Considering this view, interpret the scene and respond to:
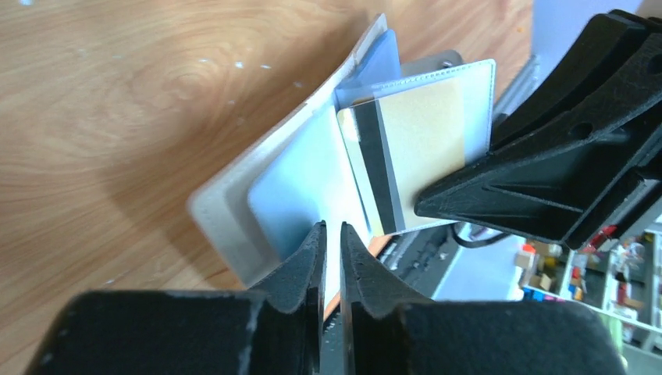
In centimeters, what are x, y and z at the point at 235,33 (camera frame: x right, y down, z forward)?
(-4.2, -6.5, 13.9)

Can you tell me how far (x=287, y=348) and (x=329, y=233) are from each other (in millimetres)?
105

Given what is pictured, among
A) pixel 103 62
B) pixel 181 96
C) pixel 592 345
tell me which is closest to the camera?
pixel 592 345

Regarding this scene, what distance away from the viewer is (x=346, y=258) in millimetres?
105

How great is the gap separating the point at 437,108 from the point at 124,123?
12.1 centimetres

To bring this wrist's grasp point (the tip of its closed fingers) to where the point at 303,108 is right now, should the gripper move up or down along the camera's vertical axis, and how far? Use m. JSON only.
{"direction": "up", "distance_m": 0.050}

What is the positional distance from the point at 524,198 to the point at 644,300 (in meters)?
4.865

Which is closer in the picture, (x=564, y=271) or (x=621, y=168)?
(x=621, y=168)

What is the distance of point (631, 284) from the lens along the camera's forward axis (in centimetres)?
378.3

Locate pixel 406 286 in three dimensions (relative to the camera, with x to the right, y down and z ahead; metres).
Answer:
(0.017, 0.023, 0.083)

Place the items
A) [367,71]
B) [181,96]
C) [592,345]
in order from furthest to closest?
[367,71] → [181,96] → [592,345]

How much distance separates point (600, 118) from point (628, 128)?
0.014 metres

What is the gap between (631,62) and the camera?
131 millimetres

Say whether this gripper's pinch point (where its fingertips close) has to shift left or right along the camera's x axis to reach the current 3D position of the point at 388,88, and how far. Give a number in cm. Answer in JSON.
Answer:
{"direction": "right", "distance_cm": 2.2}

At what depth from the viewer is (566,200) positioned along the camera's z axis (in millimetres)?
165

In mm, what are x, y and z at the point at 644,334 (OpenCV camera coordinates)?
(3176, 1486, 3455)

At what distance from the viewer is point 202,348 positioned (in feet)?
0.102

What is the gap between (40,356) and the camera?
3.1 centimetres

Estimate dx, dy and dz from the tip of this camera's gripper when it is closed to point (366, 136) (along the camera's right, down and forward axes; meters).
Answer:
(0.014, -0.042, 0.001)

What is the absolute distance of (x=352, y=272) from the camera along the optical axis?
3.63 inches

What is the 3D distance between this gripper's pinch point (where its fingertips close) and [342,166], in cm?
3.0

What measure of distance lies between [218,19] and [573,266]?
203.47 inches

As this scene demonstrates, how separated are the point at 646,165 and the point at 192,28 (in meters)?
0.196

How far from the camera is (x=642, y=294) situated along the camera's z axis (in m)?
3.670

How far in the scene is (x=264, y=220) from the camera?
12.0 centimetres

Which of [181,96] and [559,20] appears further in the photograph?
[559,20]

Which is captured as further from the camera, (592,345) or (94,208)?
(94,208)
